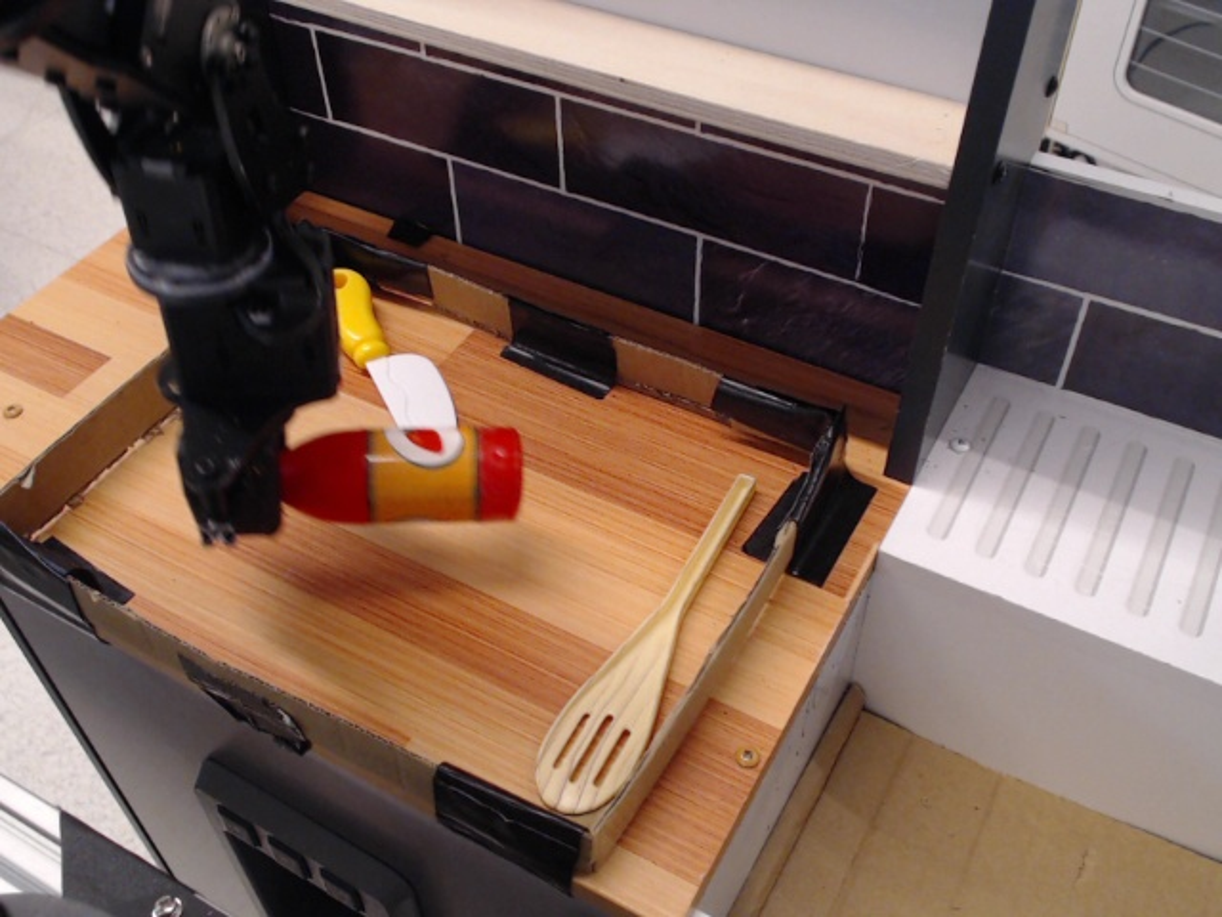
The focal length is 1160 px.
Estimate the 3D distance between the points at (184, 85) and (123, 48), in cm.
1.6
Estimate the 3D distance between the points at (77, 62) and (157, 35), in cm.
1.9
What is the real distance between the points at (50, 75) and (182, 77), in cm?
2.8
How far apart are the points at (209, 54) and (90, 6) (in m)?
0.038
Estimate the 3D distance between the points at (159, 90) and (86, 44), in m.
0.019
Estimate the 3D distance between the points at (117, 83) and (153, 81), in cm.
0.8
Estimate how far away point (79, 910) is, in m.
0.250
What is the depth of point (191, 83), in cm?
26.6
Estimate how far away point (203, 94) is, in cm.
27.2
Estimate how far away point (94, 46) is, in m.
0.240
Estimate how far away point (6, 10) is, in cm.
20.7
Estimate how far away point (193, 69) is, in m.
0.265
